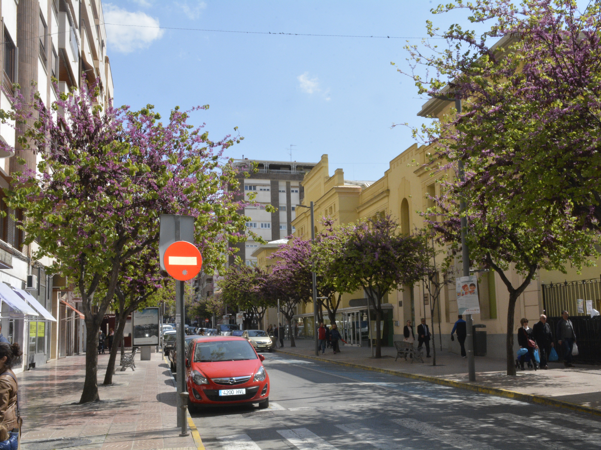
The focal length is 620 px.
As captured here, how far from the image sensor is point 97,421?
11.2 m

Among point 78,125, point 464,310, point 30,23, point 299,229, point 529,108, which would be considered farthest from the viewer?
point 299,229

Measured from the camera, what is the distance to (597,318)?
19.1 metres

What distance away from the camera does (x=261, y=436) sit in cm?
967

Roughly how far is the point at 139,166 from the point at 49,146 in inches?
82.1

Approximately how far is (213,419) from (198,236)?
3.96 m

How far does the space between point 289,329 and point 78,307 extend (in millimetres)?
16752

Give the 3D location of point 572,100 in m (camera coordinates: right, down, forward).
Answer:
(4.64, -2.12, 10.49)

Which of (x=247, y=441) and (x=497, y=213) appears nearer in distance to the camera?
(x=247, y=441)

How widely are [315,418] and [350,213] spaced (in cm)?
3578

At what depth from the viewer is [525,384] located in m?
15.0

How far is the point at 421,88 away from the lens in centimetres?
1318

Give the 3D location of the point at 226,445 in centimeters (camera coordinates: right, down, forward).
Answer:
(-109, 324, 904)

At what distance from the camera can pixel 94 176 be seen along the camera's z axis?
12.7 meters

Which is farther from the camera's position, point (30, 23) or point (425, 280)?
point (425, 280)

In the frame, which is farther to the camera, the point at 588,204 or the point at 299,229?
the point at 299,229

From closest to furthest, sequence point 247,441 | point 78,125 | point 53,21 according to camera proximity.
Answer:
1. point 247,441
2. point 78,125
3. point 53,21

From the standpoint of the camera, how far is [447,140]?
1526cm

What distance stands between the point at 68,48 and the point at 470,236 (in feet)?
69.0

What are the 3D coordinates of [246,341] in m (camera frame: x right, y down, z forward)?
(-1.31, 2.84, 15.01)

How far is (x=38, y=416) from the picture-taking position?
12.1 meters

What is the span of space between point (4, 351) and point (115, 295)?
24.0 m

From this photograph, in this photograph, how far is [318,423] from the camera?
1053cm
